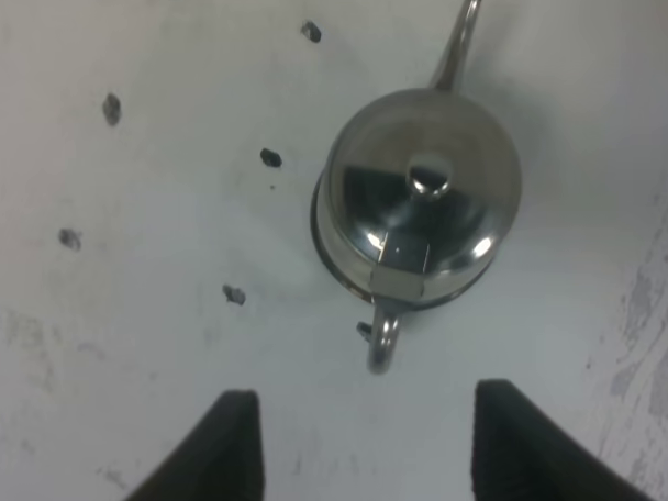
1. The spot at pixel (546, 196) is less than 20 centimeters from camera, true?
No.
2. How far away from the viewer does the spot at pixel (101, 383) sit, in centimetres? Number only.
33.4
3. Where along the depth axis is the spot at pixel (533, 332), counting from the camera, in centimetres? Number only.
33.1
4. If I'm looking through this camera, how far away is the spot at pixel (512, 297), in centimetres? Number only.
33.4
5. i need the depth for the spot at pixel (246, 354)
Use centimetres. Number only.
33.3
